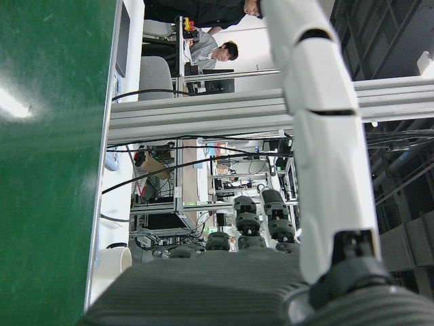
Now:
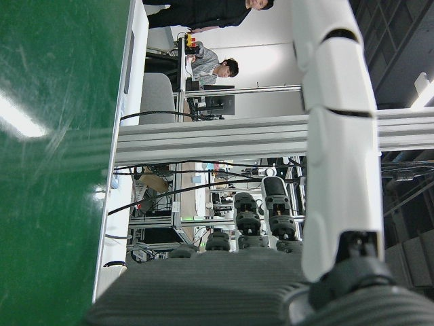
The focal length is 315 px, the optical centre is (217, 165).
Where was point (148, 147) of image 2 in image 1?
[144, 123]
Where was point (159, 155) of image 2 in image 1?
[156, 131]
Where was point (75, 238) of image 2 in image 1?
[70, 202]
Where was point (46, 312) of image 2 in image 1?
[43, 270]
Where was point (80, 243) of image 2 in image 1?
[75, 208]
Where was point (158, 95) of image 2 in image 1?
[156, 79]
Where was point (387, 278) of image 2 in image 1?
on the gripper
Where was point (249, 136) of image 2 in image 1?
[245, 109]
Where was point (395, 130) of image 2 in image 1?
[392, 99]
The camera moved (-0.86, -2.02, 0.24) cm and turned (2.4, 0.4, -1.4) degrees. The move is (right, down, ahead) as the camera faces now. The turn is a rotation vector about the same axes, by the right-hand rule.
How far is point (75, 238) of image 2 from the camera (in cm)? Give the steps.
Same point in image 1: (70, 202)
Lens distortion: small
Without the rotation = (70, 202) rotated by (-2.4, -0.4, 1.4) degrees = (65, 212)
Shift in y = 212 - 238 = -26 px
Pixels from centre = 212 - 165 = 47 px
Depth = (focal length · move down - pixels from centre · move ahead) / shift = (315 · (-2.02) - 47 · 0.24) / (-26) = (-636.3 - 11.28) / (-26) = -647.58 / (-26) = 24.9 cm
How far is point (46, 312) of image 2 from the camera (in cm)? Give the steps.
Same point in image 1: (43, 270)
Lens distortion: small
Without the rotation = (43, 270) rotated by (-2.4, -0.4, 1.4) degrees = (35, 281)
Shift in y = 281 - 312 = -31 px
Pixels from centre = 281 - 165 = 116 px
Depth = (focal length · move down - pixels from centre · move ahead) / shift = (315 · (-2.02) - 116 · 0.24) / (-31) = (-636.3 - 27.84) / (-31) = -664.14 / (-31) = 21.4 cm
